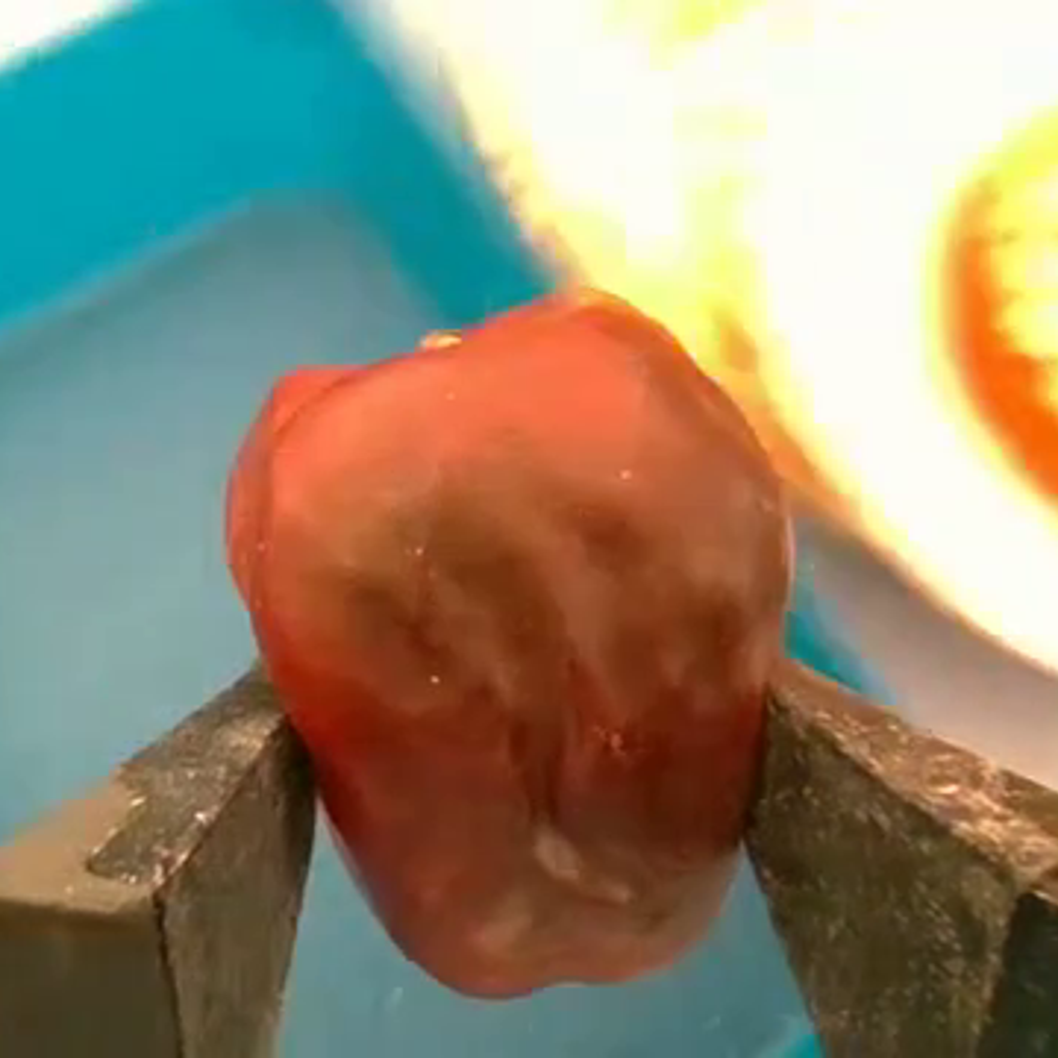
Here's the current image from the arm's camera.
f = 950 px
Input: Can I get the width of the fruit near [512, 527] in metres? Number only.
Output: 0.045
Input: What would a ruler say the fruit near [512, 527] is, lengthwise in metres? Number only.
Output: 0.065
